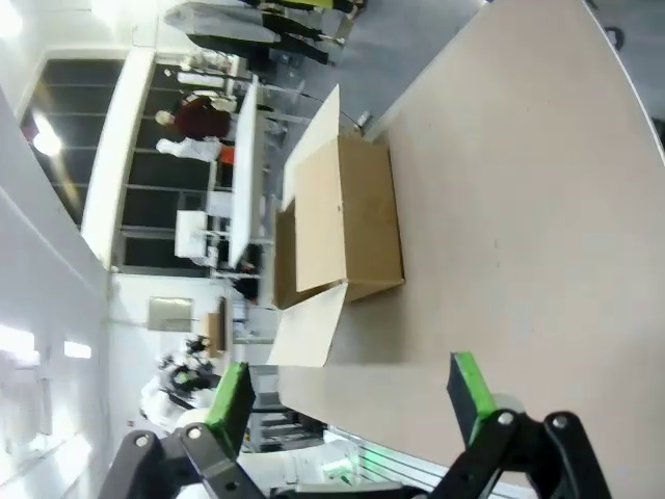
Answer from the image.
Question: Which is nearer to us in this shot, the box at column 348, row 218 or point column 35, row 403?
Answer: the box at column 348, row 218

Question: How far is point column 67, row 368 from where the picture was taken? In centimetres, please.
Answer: 307.4 centimetres

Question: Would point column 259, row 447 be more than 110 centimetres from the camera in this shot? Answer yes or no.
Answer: yes

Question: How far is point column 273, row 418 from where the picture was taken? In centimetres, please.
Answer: 222.6 centimetres

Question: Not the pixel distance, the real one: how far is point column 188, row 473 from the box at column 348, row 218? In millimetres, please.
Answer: 501 millimetres

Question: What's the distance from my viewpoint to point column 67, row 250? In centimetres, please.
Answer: 321.4 centimetres

